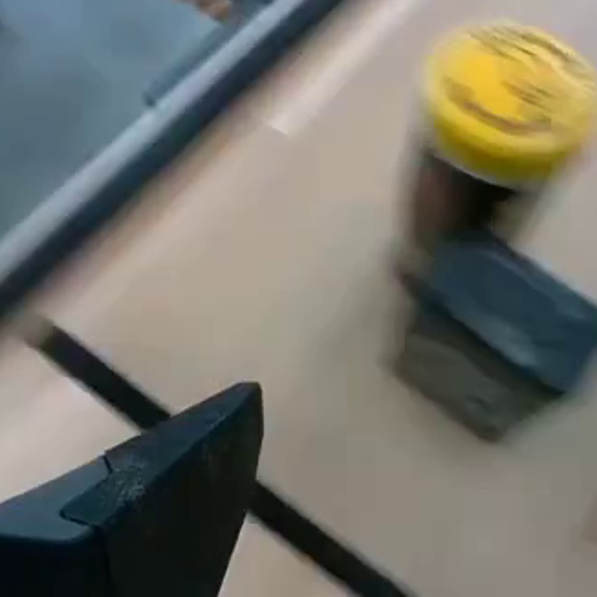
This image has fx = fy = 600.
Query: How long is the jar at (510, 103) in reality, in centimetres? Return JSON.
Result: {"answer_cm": 5.9}
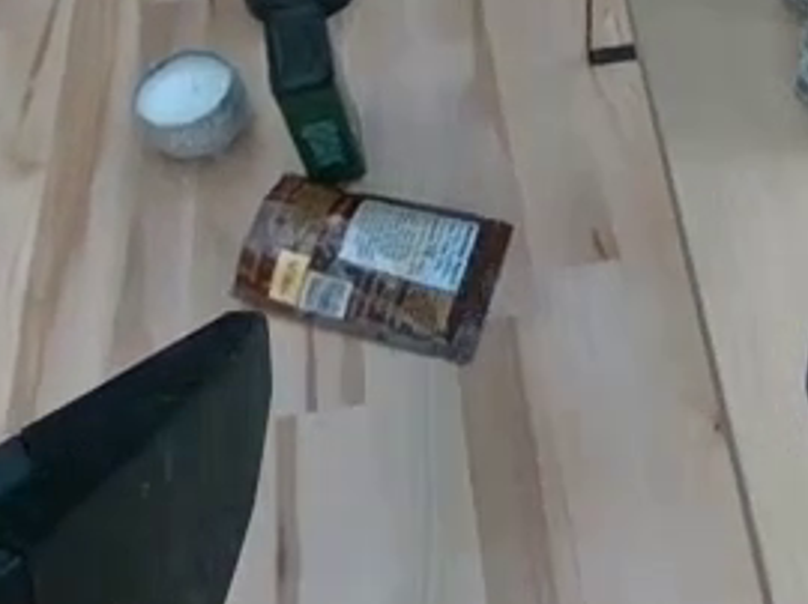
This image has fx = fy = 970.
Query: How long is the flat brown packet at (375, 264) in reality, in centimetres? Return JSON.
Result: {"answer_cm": 12.5}
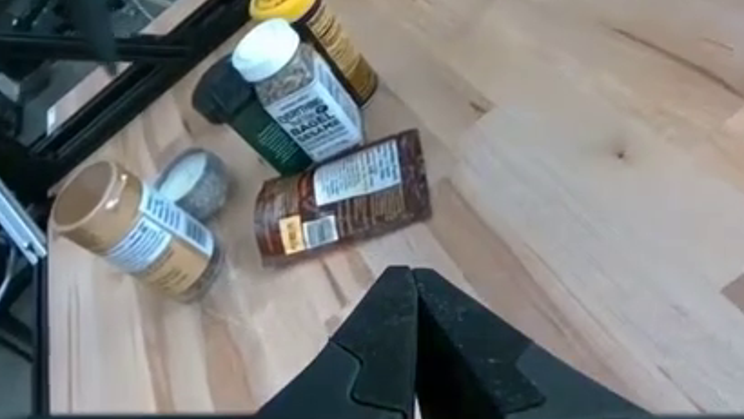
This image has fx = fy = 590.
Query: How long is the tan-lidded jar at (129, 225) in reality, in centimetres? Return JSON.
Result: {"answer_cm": 12.4}
